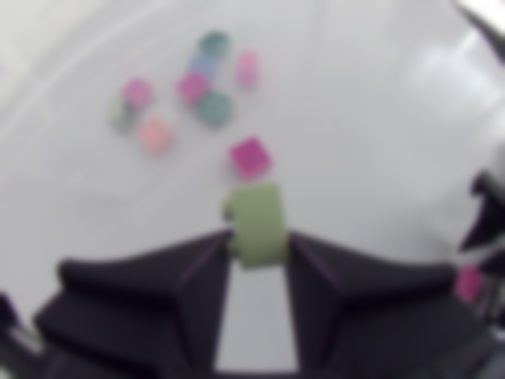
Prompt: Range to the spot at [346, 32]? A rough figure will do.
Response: 301 millimetres

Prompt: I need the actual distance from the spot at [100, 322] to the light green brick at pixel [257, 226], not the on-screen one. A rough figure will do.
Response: 66 millimetres

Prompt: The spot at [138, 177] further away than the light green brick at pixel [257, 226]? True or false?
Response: true

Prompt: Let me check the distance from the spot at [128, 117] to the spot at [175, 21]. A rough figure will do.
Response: 75 millimetres

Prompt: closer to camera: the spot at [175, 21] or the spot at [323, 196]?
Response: the spot at [175, 21]

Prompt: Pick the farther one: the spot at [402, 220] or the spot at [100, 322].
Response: the spot at [402, 220]

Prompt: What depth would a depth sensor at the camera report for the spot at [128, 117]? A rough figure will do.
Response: 142 millimetres

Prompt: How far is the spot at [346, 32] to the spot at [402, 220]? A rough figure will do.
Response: 298 millimetres

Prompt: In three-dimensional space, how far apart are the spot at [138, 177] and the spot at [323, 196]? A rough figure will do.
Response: 189 millimetres

